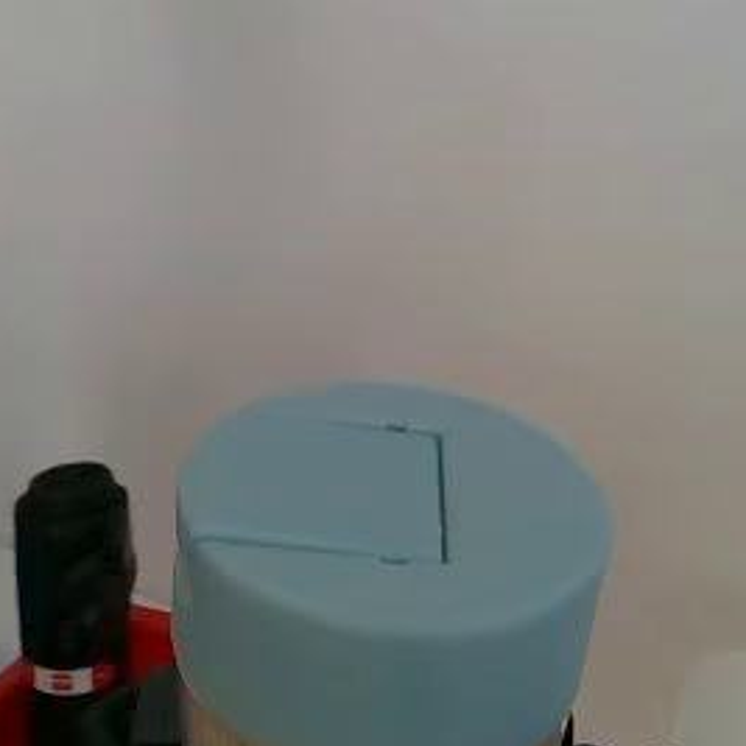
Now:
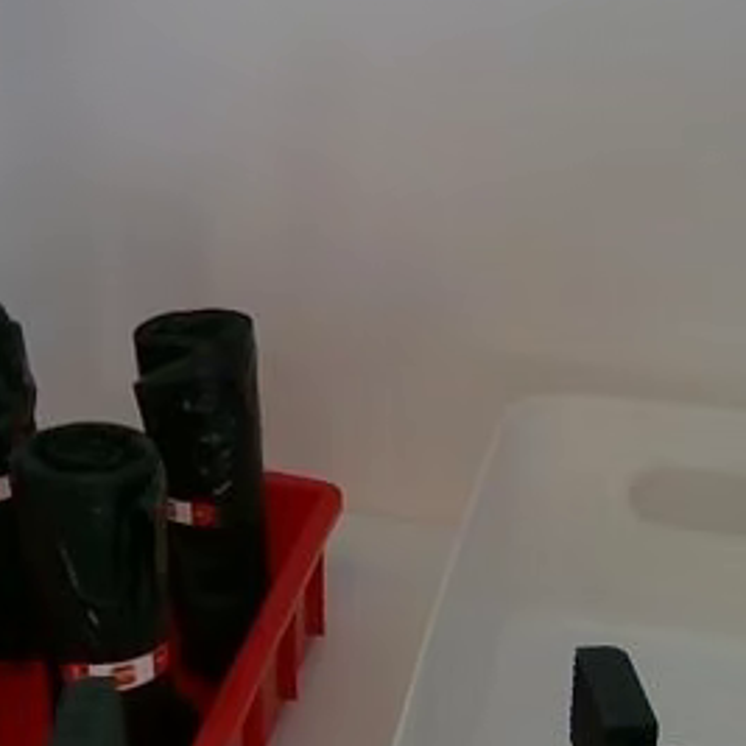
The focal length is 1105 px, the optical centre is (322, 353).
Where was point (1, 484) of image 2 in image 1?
[82, 677]
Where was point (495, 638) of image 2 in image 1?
out of view
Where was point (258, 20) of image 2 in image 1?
[443, 153]
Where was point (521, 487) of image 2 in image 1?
out of view
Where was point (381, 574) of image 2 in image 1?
out of view
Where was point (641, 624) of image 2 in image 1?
out of view
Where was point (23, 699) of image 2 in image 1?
out of view
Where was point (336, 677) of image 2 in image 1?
out of view
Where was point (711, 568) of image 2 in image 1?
out of view
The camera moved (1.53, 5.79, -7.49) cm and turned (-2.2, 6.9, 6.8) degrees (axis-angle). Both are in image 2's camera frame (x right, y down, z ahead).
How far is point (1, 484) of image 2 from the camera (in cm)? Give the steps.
Match in image 1: (82, 677)
Lens distortion: small
Corrected for the turn = (82, 677) rotated by (2.2, -6.9, -6.8) degrees = (-19, 676)
Parallax in y = 676 − 484 = 192 px
Pixels from centre = 676 − 353 = 323 px
Depth = (focal length × move down − pixels from centre × move ahead) ÷ parallax = (1105 × 5.79 − 323 × (-7.49)) ÷ 192 = (6397.95 − (-2419.27)) ÷ 192 = 8817.22 ÷ 192 = 45.9 cm
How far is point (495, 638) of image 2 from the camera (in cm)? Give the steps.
Match in image 1: out of view, so can't triangulate
Estimated depth ≈ 47.8 cm
